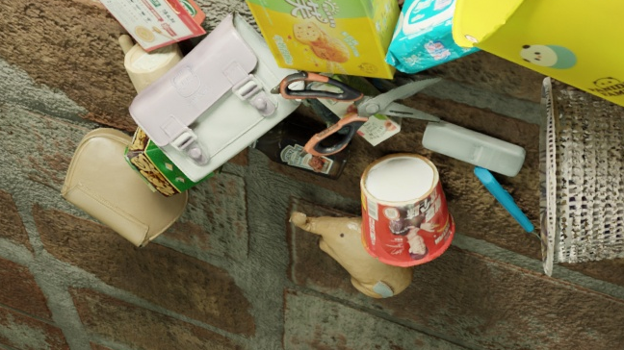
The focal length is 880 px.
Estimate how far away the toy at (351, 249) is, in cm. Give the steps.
Opposite edges: (295, 211), (384, 298)
Actual size across the view ≈ 20.0 cm
Size in pixels = √((384 - 295)² + (298 - 211)²) = 124 px
Depth = focal length · actual size / size in pixels = 880 · 20.0 / 124 = 141.9 cm
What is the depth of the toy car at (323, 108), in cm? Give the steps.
Opposite edges: (307, 83), (328, 126)
Actual size across the view ≈ 6.6 cm
Size in pixels = √((328 - 307)² + (126 - 83)²) = 48 px
Depth = focal length · actual size / size in pixels = 880 · 6.6 / 48 = 121.0 cm
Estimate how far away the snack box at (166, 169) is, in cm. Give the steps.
Opposite edges: (136, 130), (208, 178)
Actual size across the view ≈ 13.3 cm
Size in pixels = √((208 - 136)² + (178 - 130)²) = 87 px
Depth = focal length · actual size / size in pixels = 880 · 13.3 / 87 = 134.5 cm
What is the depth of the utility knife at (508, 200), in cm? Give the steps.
Opposite edges: (477, 166), (535, 234)
Actual size across the view ≈ 12.7 cm
Size in pixels = √((535 - 477)² + (234 - 166)²) = 89 px
Depth = focal length · actual size / size in pixels = 880 · 12.7 / 89 = 125.6 cm
